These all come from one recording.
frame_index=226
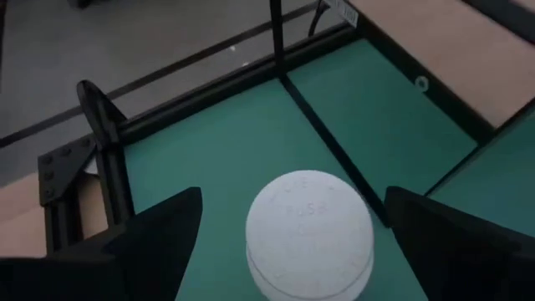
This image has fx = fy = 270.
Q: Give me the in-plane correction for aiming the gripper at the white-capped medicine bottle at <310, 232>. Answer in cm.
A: right by 0.5 centimeters, down by 0.8 centimeters
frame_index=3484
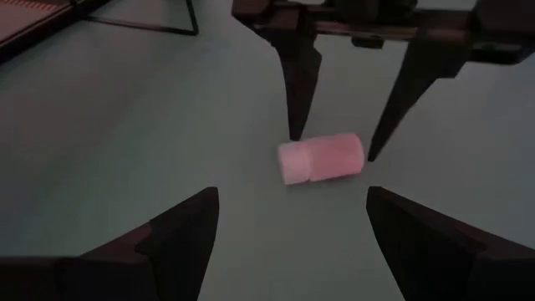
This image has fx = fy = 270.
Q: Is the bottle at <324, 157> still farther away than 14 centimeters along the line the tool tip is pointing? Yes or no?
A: no
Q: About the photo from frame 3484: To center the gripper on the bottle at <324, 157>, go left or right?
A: right
